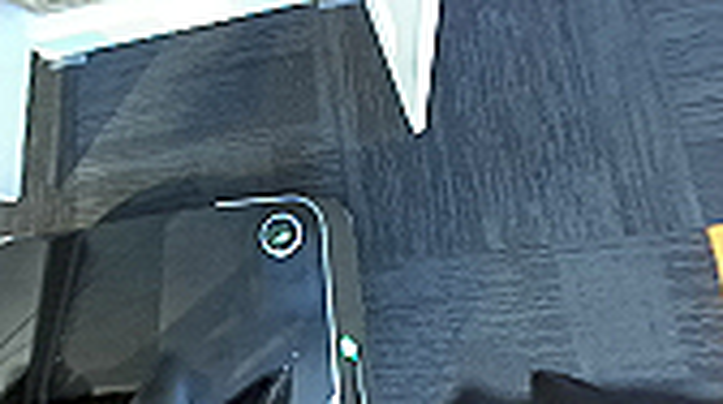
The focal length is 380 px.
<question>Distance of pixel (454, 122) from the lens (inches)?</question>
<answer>29.1 in</answer>
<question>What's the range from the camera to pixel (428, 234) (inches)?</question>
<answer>28.2 in</answer>
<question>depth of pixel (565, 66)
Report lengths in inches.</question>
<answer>28.3 in</answer>
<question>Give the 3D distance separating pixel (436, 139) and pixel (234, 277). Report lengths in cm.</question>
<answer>46.7 cm</answer>
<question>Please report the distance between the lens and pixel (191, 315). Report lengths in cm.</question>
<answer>47.7 cm</answer>
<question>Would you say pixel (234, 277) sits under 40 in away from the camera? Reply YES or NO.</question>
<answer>YES</answer>
